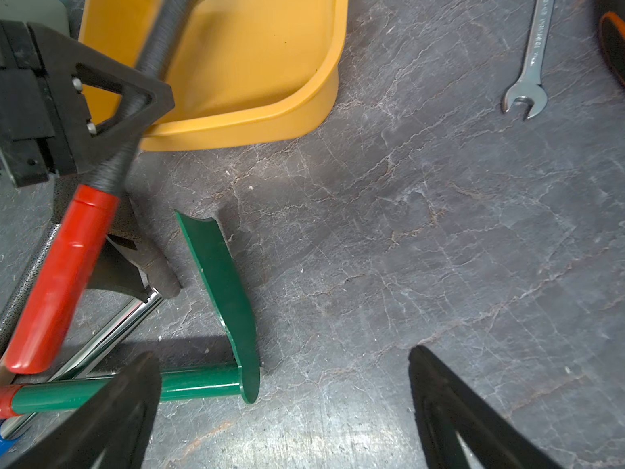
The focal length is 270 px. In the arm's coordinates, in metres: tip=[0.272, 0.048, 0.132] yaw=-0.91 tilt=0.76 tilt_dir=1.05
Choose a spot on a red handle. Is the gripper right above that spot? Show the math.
Red handle: pixel (61, 278)
Going straight down, the gripper lands at: (337, 326)
Gap right in the picture ≈ -0.138 m
Gap up in the picture ≈ 0.030 m
Picture right, in the arm's axes = (cos(yaw), sin(yaw)) = (cos(-0.91), sin(-0.91)) = (0.614, -0.790)
Picture up, in the arm's axes = (-sin(yaw), cos(yaw)) = (0.790, 0.614)
Move = gap right × picture right + gap up × picture up = -0.138 × (0.614, -0.790) + 0.030 × (0.790, 0.614) = (-0.061, 0.127) m
Target = tip + move = (0.272, 0.048) + (-0.061, 0.127) = (0.211, 0.175) m
Length of the move = √((-0.061)² + 0.127²) = 0.141 m
Lined up (within 0.02 m)? 0.141 ≥ 0.02, so no
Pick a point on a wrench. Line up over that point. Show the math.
Wrench: pixel (529, 69)
Going straight down, the gripper lands at: (337, 326)
Gap right in the picture ≈ 0.143 m
Gap up in the picture ≈ 0.169 m
Picture right, in the arm's axes = (cos(yaw), sin(yaw)) = (cos(-0.91), sin(-0.91)) = (0.614, -0.790)
Picture up, in the arm's axes = (-sin(yaw), cos(yaw)) = (0.790, 0.614)
Move = gap right × picture right + gap up × picture up = 0.143 × (0.614, -0.790) + 0.169 × (0.790, 0.614) = (0.221, -0.009) m
Target = tip + move = (0.272, 0.048) + (0.221, -0.009) = (0.493, 0.039) m
Length of the move = √(0.221² + (-0.009)²) = 0.221 m
Lined up before moving (within 0.02 m)? 0.221 ≥ 0.02, so no
